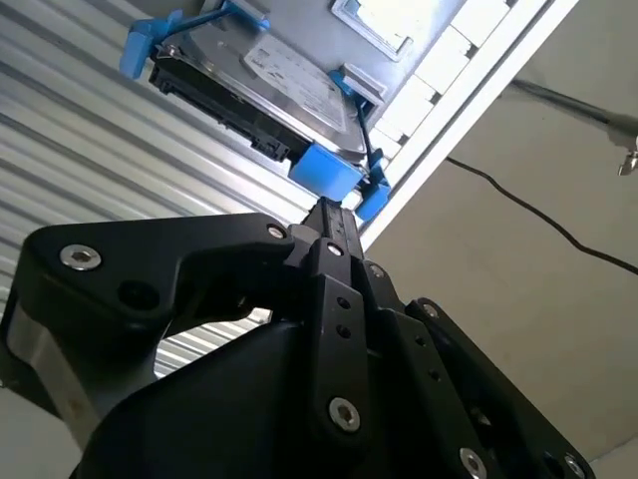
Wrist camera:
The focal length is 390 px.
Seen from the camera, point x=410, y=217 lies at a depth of one hundred twenty-nine centimetres.
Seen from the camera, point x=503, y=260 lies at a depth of one hundred thirty-nine centimetres.
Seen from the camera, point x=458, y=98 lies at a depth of thirty-one centimetres.
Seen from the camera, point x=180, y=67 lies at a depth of fifteen centimetres.
